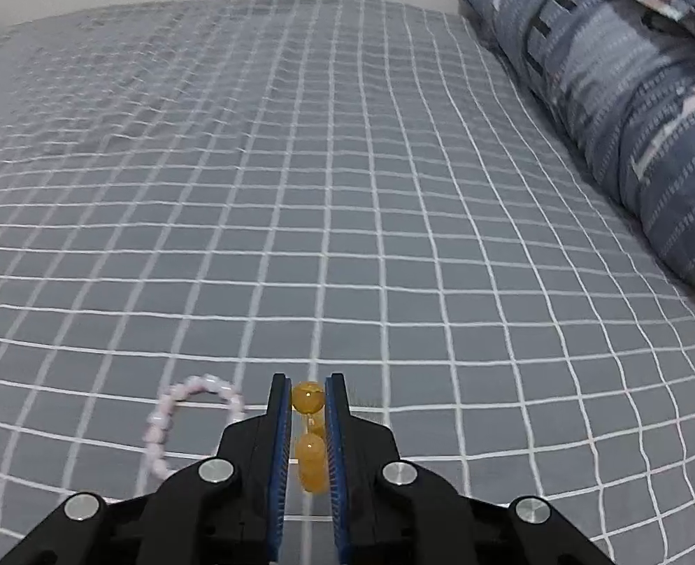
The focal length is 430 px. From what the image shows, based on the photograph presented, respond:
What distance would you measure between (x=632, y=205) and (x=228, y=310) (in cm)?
51.2

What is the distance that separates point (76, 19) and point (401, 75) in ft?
2.67

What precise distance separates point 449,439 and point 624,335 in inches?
7.94

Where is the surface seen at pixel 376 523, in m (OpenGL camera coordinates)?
(0.006, -0.040, -0.064)

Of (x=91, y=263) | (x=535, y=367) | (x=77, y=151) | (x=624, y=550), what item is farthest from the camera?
(x=77, y=151)

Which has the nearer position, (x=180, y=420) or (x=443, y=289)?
(x=180, y=420)

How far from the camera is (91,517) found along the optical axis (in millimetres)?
52

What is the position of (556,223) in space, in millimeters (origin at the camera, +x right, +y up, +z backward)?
(242, 67, -452)

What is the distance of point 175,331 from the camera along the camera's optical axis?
0.30 metres

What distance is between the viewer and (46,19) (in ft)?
2.50

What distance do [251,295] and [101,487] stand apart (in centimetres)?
18.4

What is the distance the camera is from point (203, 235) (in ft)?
1.24

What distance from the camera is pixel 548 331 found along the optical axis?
1.082 feet

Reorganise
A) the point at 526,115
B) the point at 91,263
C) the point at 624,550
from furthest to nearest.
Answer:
the point at 526,115, the point at 91,263, the point at 624,550

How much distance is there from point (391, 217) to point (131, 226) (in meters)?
0.26

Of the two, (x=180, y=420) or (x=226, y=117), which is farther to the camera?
(x=226, y=117)

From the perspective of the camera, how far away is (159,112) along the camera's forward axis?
0.55 meters

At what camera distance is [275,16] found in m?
0.79

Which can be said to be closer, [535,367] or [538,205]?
[535,367]

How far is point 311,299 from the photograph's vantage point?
33.5 cm

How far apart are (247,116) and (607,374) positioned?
0.53 metres

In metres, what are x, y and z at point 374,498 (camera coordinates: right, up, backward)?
(0.005, -0.038, -0.069)

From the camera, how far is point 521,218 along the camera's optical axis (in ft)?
1.47
